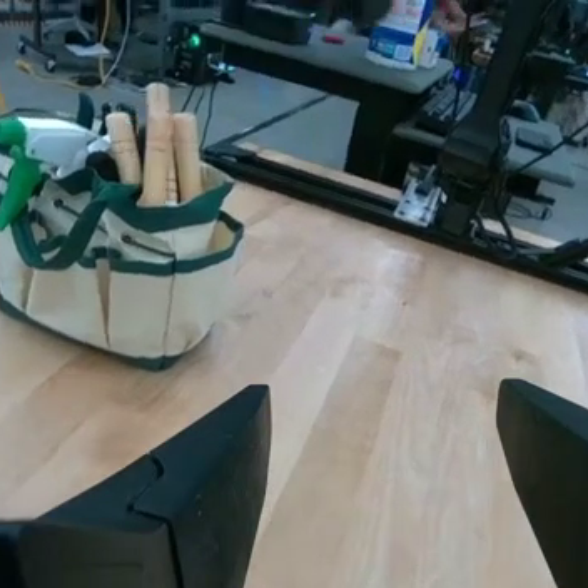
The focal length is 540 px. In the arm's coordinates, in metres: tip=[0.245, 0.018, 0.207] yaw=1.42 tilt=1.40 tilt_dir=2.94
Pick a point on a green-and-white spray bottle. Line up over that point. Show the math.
Green-and-white spray bottle: pixel (42, 147)
Spot straight below the gripper: below the image
Gap right in the image ~ -0.188 m
Gap up in the image ~ 0.270 m
Image right, in the arm's axes = (cos(yaw), sin(yaw)) = (cos(1.42), sin(1.42)) = (0.150, 0.989)
Image up, in the arm's axes = (-sin(yaw), cos(yaw)) = (-0.989, 0.150)
Move = gap right * image right + gap up * image up = -0.188 * (0.150, 0.989) + 0.270 * (-0.989, 0.150) = (-0.295, -0.145) m
Target = tip + move = (0.245, 0.018) + (-0.295, -0.145) = (-0.050, -0.127) m
Length of the move = sqrt((-0.295)**2 + (-0.145)**2) = 0.329 m
Lined up before the move (within 0.02 m)? 0.329 >= 0.02, so no
